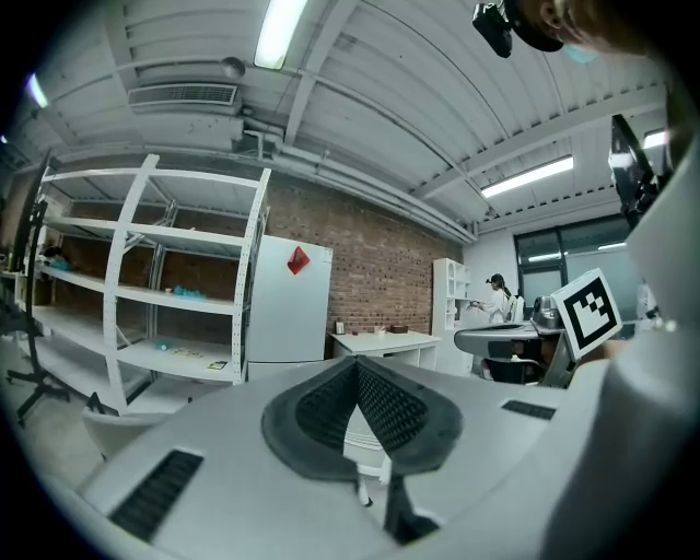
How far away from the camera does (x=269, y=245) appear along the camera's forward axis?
999mm

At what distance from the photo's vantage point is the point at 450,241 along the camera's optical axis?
310.1cm

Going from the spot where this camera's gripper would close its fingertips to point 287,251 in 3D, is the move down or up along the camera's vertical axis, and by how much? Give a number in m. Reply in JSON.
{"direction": "up", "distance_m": 0.226}

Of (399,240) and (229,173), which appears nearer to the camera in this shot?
(229,173)

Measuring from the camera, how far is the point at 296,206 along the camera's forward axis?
1708 mm

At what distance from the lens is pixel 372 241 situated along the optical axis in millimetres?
2143

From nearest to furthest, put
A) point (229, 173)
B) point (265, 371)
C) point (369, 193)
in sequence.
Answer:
point (265, 371), point (229, 173), point (369, 193)

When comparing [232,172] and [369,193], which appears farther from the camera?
[369,193]

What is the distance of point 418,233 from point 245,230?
8.110ft

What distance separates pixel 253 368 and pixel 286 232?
1.297 meters

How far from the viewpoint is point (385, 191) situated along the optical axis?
1974 millimetres

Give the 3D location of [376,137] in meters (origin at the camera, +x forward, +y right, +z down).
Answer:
(1.482, 0.265, -1.531)

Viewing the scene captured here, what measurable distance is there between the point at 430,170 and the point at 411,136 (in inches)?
25.52

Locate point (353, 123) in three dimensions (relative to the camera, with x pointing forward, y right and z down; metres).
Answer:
(1.321, 0.012, -1.570)

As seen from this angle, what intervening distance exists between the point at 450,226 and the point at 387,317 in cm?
195.9

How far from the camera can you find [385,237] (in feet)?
7.404

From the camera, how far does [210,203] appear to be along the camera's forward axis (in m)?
1.136

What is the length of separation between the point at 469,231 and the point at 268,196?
3.681 metres

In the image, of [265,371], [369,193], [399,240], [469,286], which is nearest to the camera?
[265,371]

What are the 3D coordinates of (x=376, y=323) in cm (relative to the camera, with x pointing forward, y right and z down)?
(207.8, 31.3, 60.3)

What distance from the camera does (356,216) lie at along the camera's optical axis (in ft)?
6.763

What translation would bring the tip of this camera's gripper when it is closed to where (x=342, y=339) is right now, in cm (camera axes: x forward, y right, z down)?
(147.2, -10.5, 57.5)

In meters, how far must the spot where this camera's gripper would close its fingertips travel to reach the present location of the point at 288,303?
1.026

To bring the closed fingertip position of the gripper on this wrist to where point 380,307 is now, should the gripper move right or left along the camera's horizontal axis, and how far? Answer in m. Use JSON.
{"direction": "right", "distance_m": 0.352}

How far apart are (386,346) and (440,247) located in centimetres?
228.4

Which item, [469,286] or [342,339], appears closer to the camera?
[342,339]

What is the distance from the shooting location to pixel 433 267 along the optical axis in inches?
104.10
